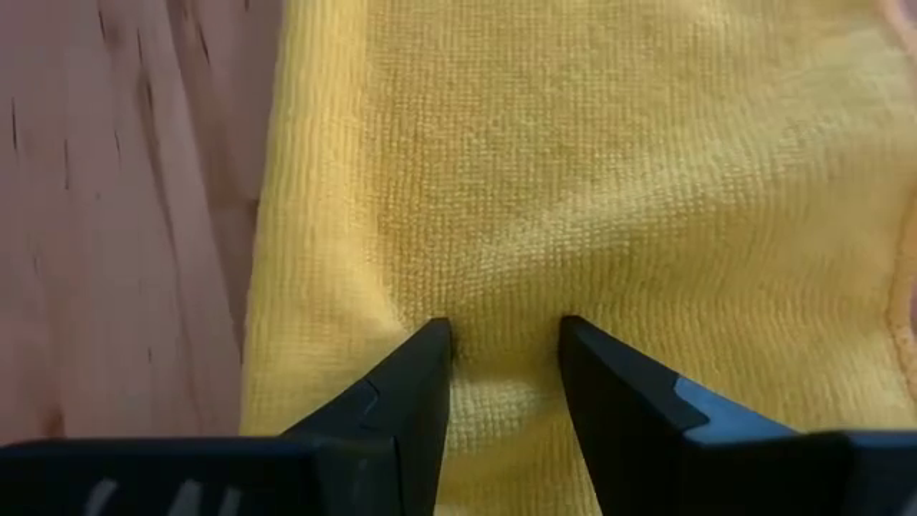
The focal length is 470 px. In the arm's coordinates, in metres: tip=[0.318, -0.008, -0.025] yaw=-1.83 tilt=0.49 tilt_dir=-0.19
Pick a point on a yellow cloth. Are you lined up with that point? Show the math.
Yellow cloth: at (622, 162)
Spot straight below the gripper: (510, 338)
Offset right in the picture: about 0.026 m
Offset up in the picture: about 0.041 m
Picture right, in the arm's axes = (cos(yaw), sin(yaw)) = (cos(-1.83), sin(-1.83)) = (-0.256, -0.967)
Picture up, in the arm's axes = (-sin(yaw), cos(yaw)) = (0.967, -0.256)
Move = offset right * picture right + offset up * picture up = 0.026 * (-0.256, -0.967) + 0.041 * (0.967, -0.256) = (0.033, -0.036) m
New position = tip + move = (0.318, -0.008) + (0.033, -0.036) = (0.351, -0.044) m
Distance to move = sqrt(0.033^2 + (-0.036)^2) = 0.049 m
Lined up (within 0.02 m)? 0.049 >= 0.02, so no
